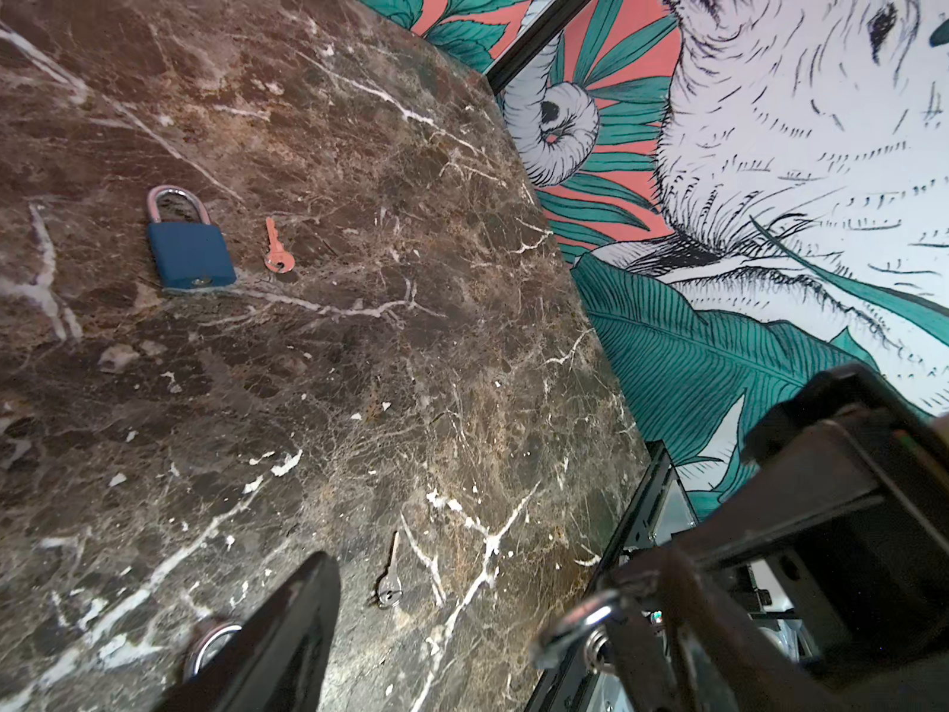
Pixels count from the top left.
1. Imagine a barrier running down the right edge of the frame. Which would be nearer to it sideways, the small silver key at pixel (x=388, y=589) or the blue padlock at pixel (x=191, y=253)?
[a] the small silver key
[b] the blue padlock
a
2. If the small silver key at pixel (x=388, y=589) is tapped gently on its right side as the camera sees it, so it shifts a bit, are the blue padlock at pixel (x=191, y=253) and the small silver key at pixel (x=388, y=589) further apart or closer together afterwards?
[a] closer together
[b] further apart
a
